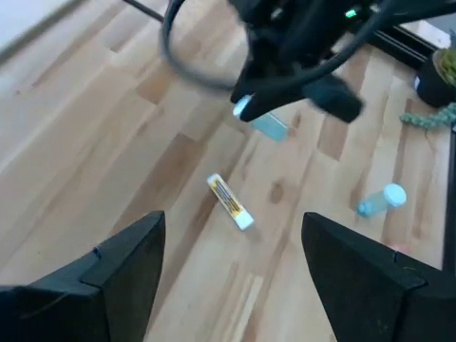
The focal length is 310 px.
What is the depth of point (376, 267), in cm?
6.7
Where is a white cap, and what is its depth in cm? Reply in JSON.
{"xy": [394, 193], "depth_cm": 37.4}
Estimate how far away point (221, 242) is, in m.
0.358
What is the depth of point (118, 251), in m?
0.074
